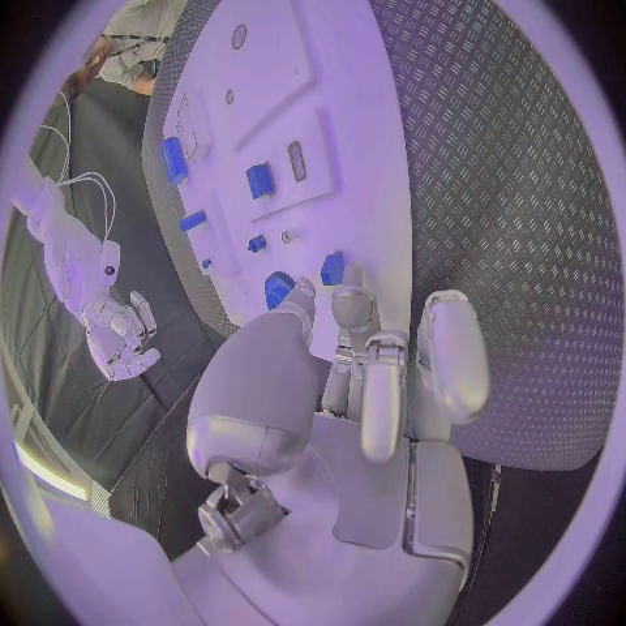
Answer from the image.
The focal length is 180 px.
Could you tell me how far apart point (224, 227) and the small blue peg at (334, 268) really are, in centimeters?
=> 17.6 cm
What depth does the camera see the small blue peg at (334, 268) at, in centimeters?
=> 13.6 cm
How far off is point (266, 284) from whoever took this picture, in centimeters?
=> 21.2 cm
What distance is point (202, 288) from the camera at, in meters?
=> 0.428 m
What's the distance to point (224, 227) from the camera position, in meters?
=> 0.217 m
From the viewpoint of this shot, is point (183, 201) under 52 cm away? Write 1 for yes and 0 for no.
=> 1
